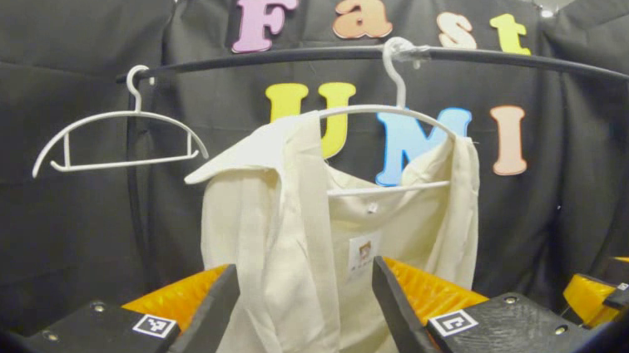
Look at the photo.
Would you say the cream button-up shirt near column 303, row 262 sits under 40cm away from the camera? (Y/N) Y
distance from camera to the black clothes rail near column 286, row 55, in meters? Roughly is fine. About 0.32m.
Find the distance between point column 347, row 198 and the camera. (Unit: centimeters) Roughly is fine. Looks like 32cm.
